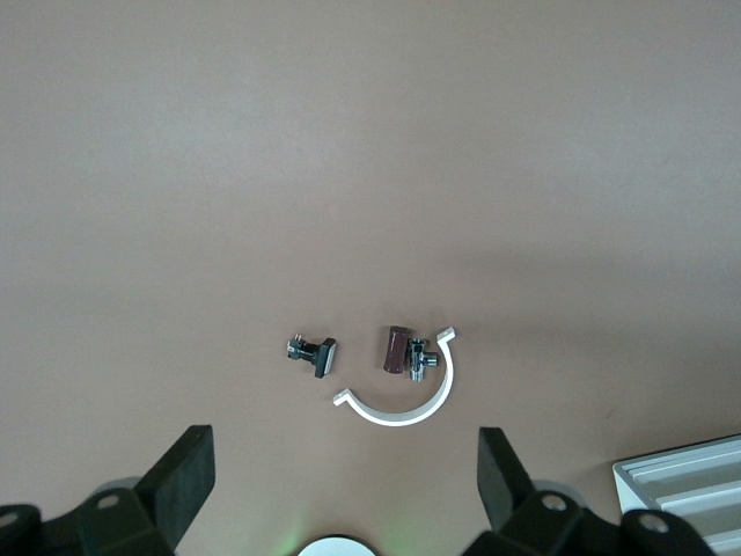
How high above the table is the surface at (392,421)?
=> It's 18 mm up.
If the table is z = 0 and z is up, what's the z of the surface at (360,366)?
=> It's 0 mm up.
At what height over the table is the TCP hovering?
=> I'd estimate 464 mm.
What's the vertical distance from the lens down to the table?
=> The camera is at 612 mm.
